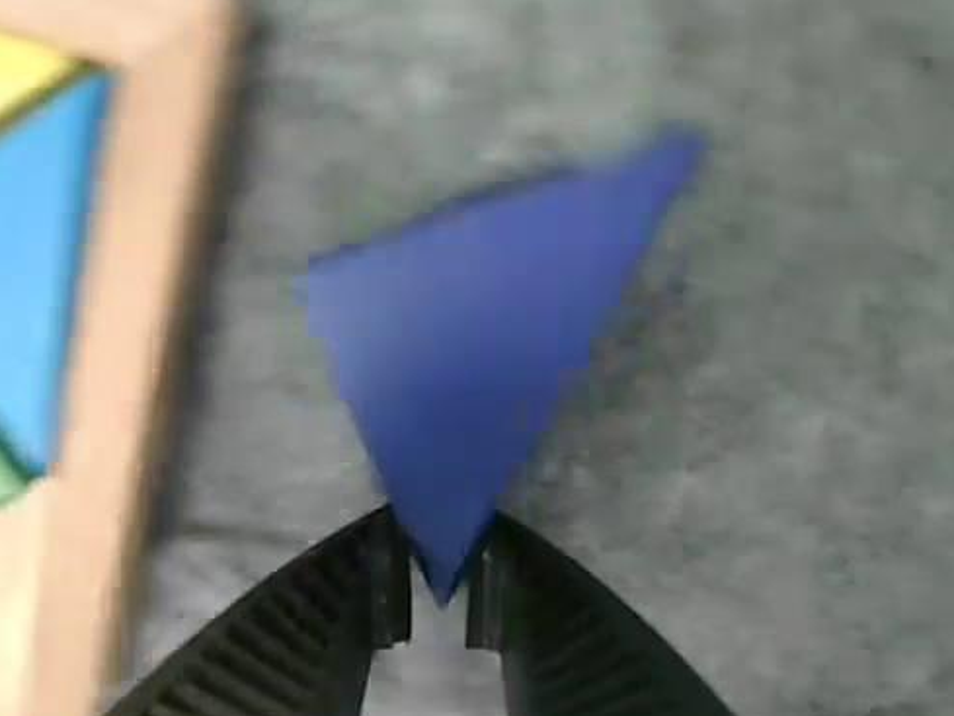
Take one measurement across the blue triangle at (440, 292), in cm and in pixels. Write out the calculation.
Real size ≈ 3.0 cm
Edges: (359, 245), (575, 372)
Apparent size = √((575 - 359)² + (372 - 245)²) = 251 px
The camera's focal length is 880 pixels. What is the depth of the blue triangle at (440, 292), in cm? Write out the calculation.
Distance from the camera = focal length · real size / apparent size = 880 · 3.0 / 251 = 10.5 cm
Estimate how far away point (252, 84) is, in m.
0.106
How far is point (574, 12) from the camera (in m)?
0.102
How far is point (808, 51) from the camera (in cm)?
10.3
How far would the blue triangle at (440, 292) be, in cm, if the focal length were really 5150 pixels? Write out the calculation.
Distance from the camera = focal length · real size / apparent size = 5150 · 3.0 / 251 = 61.6 cm
